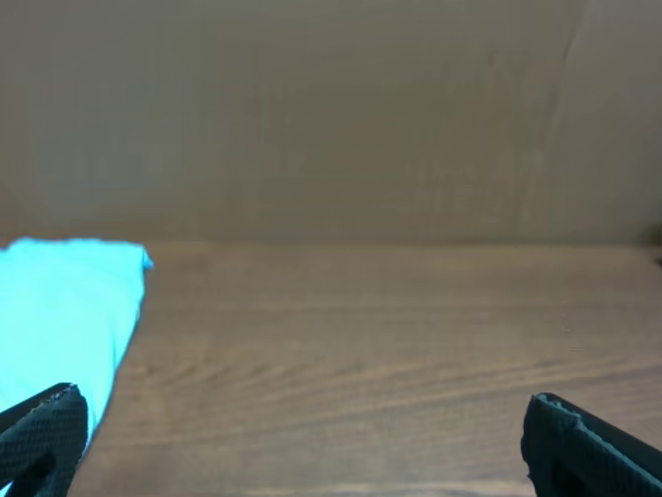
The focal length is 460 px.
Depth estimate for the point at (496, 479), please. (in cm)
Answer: About 31.2 cm
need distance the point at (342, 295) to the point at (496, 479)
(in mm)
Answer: About 244 mm
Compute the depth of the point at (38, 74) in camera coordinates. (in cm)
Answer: About 47.2 cm
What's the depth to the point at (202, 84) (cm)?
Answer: About 50.3 cm
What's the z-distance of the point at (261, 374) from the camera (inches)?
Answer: About 15.1 in
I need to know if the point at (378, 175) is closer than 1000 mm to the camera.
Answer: Yes
